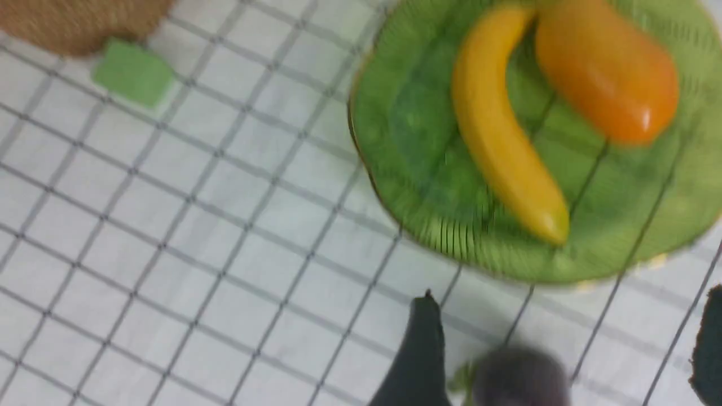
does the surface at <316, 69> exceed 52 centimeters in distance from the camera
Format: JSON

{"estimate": false}

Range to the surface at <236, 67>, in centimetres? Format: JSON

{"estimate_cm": 35.3}

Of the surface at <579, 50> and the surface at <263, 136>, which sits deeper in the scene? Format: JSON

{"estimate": "surface at <263, 136>"}

